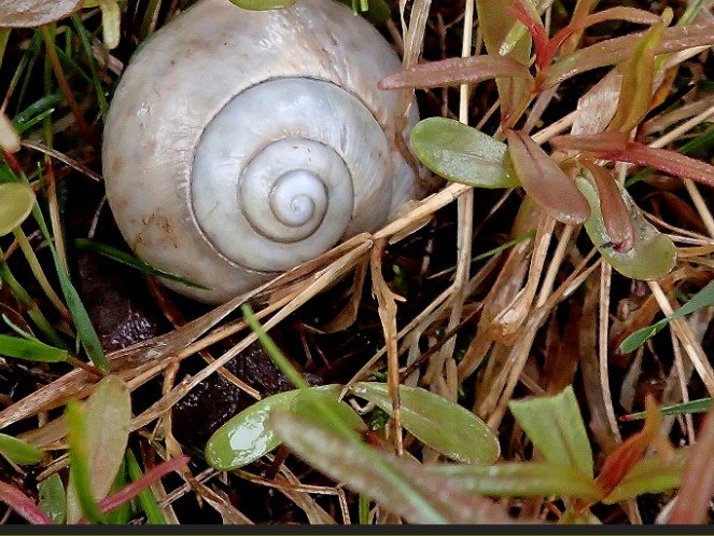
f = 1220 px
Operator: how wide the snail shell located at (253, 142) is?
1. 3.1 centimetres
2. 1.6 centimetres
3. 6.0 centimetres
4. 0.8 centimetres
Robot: 1. 3.1 centimetres
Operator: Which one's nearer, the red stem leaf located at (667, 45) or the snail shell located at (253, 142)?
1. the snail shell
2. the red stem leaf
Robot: 2. the red stem leaf
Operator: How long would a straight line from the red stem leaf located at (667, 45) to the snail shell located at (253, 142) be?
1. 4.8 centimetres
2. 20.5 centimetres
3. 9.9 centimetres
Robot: 1. 4.8 centimetres
